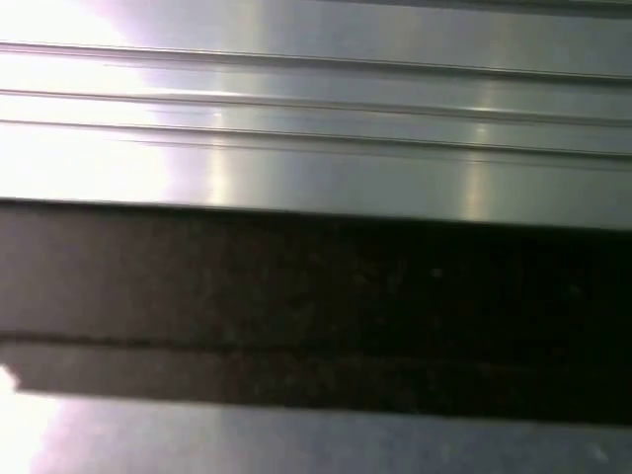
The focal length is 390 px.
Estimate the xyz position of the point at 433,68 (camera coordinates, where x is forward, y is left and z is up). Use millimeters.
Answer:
(188, -57, 84)

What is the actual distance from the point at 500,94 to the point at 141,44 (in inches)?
6.95

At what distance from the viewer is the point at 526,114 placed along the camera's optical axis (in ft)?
0.617

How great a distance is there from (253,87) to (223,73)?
16mm

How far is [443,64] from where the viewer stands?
0.188 meters

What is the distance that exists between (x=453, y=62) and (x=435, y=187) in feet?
0.199

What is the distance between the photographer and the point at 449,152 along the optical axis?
0.629ft

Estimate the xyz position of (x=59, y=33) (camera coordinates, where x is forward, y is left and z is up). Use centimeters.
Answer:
(19.0, 12.6, 10.3)

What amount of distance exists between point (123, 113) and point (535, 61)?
0.665 ft

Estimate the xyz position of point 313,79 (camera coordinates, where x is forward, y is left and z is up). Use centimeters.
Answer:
(18.8, 0.1, 7.9)

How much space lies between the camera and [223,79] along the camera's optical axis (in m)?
0.188

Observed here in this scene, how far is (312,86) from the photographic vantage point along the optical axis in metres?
0.188

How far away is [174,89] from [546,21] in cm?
18.4

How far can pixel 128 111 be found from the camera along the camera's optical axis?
18.9 cm

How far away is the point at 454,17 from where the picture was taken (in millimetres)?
188

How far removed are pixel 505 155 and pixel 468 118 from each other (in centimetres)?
2.6

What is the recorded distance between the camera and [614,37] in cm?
18.8

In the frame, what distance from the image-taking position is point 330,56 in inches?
7.40
